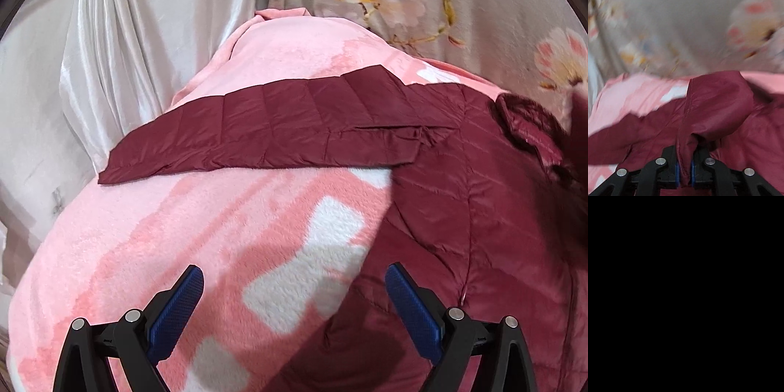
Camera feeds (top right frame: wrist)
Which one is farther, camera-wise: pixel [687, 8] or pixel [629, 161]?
pixel [687, 8]

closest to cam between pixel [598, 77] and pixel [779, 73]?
pixel [779, 73]

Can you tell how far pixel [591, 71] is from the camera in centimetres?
52.5 centimetres

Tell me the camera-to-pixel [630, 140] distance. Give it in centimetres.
31.8 centimetres

